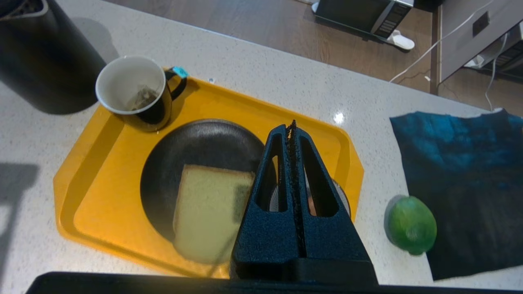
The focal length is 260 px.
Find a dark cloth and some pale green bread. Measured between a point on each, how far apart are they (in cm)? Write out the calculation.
Dark cloth: at (462, 152), depth ≈ 44.1 cm
Pale green bread: at (215, 188), depth ≈ 35.3 cm
Difference across the image ≈ 40.4 cm
Depth difference = 44.1 − 35.3 = 8.8 cm
Total distance = √(difference across the image² + depth difference²) = √(40.4² + 8.8²) = 41.3 cm
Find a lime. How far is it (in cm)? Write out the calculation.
Location: (411, 227)
Edge pixels: (399, 247), (425, 205)
Apparent span = √((425 − 399)² + (247 − 205)²) = 49 px
Physical span ≈ 6.9 cm
Depth = focal length × physical span / apparent span = 260 × 6.9 / 49 = 36.6 cm
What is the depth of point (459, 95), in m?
1.311
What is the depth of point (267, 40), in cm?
138.7
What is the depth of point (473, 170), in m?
0.432
